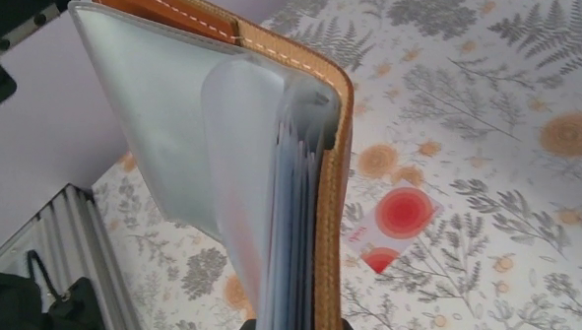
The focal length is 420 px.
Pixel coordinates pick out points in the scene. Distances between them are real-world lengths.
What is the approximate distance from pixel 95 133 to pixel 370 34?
0.45 meters

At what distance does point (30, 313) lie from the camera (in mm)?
406

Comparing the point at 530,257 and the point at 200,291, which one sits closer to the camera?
the point at 530,257

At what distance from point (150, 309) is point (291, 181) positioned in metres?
0.48

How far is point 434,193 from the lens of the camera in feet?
1.28

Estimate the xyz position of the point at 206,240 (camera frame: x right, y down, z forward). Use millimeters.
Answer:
(-100, 90, 496)

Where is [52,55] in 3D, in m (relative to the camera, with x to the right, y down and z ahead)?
(-0.328, -0.150, 0.590)

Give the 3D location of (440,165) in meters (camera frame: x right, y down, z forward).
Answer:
(0.143, 0.000, 0.405)

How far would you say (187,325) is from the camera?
17.54 inches

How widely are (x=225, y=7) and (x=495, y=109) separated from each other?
1.475 feet

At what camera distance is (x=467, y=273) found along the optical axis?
34.1cm

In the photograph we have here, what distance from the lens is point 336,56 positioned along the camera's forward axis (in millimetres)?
558

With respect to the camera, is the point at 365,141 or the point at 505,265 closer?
the point at 505,265

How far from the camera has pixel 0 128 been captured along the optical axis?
0.60 metres

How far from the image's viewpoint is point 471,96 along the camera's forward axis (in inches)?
16.90

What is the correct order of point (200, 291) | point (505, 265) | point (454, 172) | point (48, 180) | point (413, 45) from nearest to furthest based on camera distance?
point (505, 265), point (454, 172), point (200, 291), point (413, 45), point (48, 180)

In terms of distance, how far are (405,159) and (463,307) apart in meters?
0.16

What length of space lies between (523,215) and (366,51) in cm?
28.2

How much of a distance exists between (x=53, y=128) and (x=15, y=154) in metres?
0.07

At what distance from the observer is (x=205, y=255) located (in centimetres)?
48.5

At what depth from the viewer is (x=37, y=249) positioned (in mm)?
649

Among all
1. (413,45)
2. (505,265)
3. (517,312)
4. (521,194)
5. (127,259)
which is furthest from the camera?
(127,259)

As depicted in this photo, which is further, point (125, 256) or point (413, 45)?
point (125, 256)
